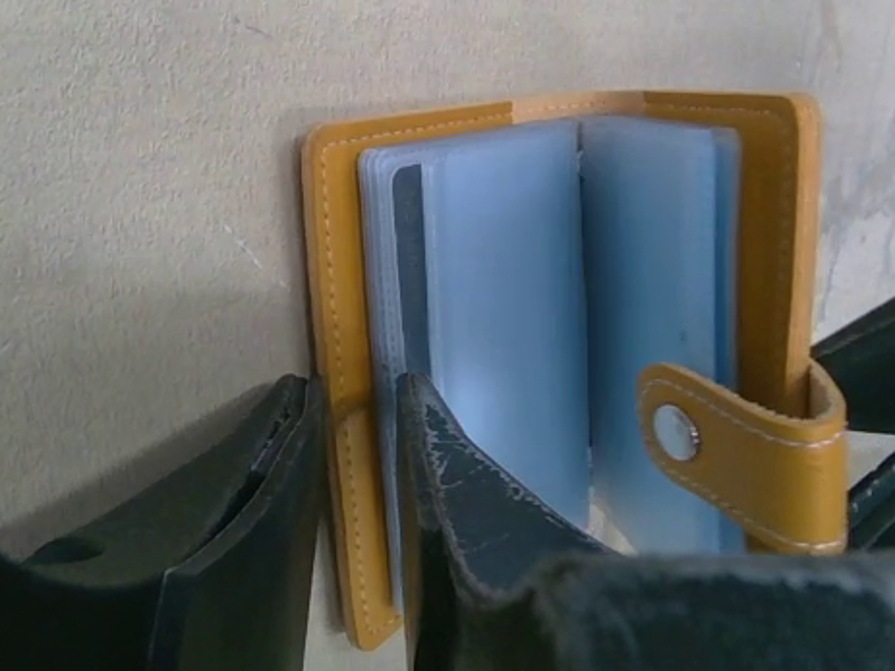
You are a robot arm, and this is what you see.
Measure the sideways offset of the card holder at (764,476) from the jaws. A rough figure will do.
6 cm right
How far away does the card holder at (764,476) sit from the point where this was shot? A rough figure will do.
12 cm
